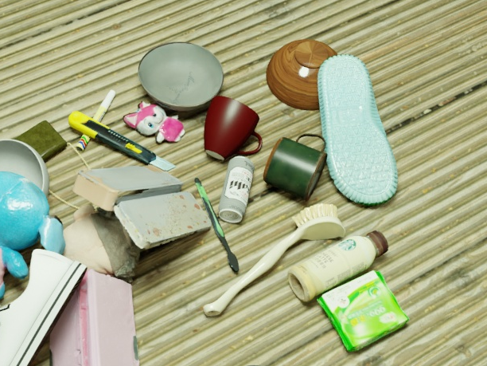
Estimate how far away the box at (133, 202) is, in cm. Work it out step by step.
Opposite edges: (74, 183), (210, 226)
Real size across the line of sight ≈ 21.4 cm
Apparent size = √((210 - 74)² + (226 - 183)²) = 143 px
Focal length ≈ 730 px
Distance from the camera = focal length × real size / apparent size = 730 × 21.4 / 143 = 109.2 cm
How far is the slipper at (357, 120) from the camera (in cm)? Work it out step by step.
Opposite edges: (330, 57), (375, 205)
Real size across the line of sight ≈ 26.4 cm
Apparent size = √((375 - 330)² + (205 - 57)²) = 155 px
Distance from the camera = focal length × real size / apparent size = 730 × 26.4 / 155 = 124.3 cm
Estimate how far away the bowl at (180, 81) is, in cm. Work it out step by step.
Opposite edges: (138, 76), (223, 76)
Real size across the line of sight ≈ 14.9 cm
Apparent size = 223 - 138 = 85 px
Distance from the camera = focal length × real size / apparent size = 730 × 14.9 / 85 = 128.0 cm
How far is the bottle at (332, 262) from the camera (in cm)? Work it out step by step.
Opposite edges: (291, 289), (386, 239)
Real size across the line of sight ≈ 16.5 cm
Apparent size = √((386 - 291)² + (289 - 239)²) = 107 px
Distance from the camera = focal length × real size / apparent size = 730 × 16.5 / 107 = 112.6 cm
